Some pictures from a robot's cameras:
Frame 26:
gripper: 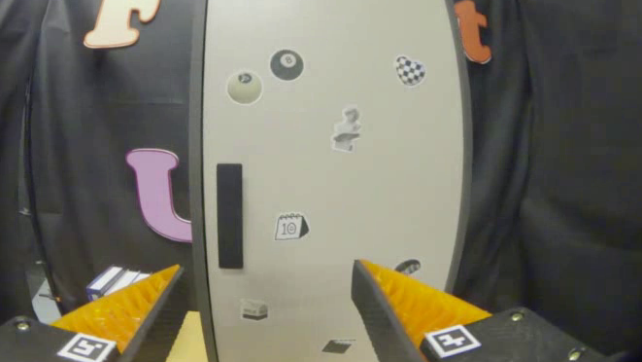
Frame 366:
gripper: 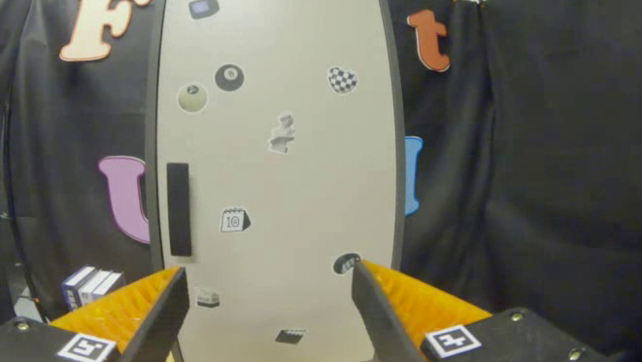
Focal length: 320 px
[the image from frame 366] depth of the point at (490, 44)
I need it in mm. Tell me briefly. Roughly 1046 mm from the viewpoint.
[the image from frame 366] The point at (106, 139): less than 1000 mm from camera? yes
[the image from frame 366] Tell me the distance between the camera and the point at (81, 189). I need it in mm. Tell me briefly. I'd estimate 686 mm.
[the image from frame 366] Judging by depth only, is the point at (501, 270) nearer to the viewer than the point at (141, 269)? no
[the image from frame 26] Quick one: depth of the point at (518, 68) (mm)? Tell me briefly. 971 mm.
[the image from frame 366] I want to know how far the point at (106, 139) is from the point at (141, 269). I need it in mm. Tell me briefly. Roughly 422 mm.
